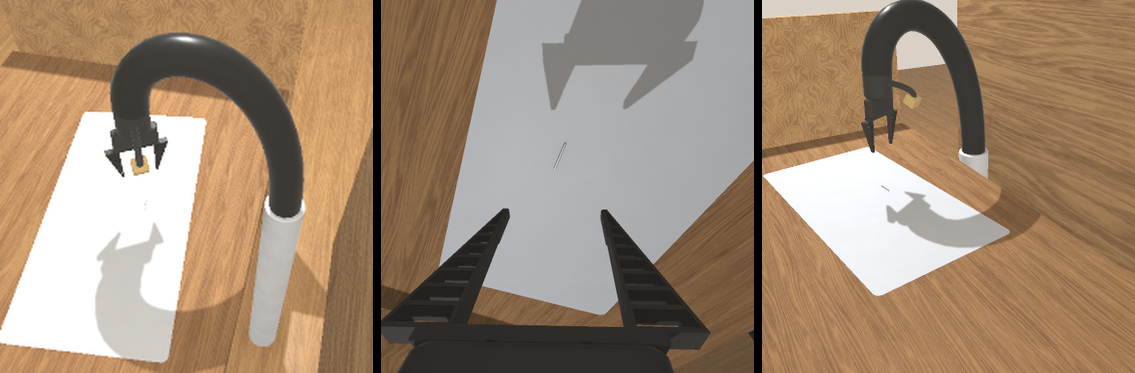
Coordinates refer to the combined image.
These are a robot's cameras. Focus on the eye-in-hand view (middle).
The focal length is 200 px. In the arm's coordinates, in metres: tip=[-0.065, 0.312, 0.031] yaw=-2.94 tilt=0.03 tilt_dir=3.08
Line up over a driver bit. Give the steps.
Driver bit: pixel (559, 155)
Going straight down, the gripper lands at: (558, 156)
Gap right in the picture ≈ 0.002 m
Gap up in the picture ≈ 0.002 m
Picture right, in the arm's axes = (cos(yaw), sin(yaw)) = (cos(-2.94), sin(-2.94)) = (-0.980, -0.200)
Picture up, in the arm's axes = (-sin(yaw), cos(yaw)) = (0.200, -0.980)
Move = gap right · picture right + gap up · picture up = 0.002 · (-0.980, -0.200) + 0.002 · (0.200, -0.980) = (-0.002, -0.002) m
Target = tip + move = (-0.065, 0.312) + (-0.002, -0.002) = (-0.067, 0.310) m
Distance to move = √((-0.002)² + (-0.002)²) = 0.003 m
Lined up already (within 0.02 m)? 0.003 < 0.02, so yes
